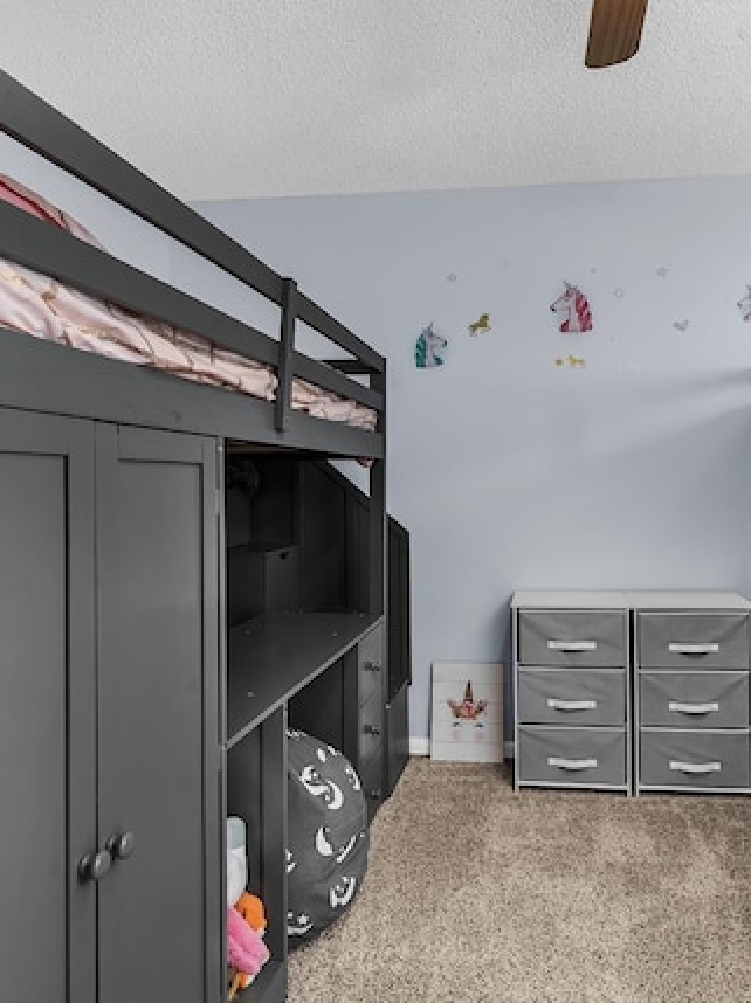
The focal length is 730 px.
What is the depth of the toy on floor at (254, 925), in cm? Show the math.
Edges: (247, 891), (246, 990)
Real size ≈ 21.9 cm
Apparent size = √((247 − 246)² + (990 − 891)²) = 99 px
Distance = focal length × real size / apparent size = 730 × 21.9 / 99 = 161.5 cm
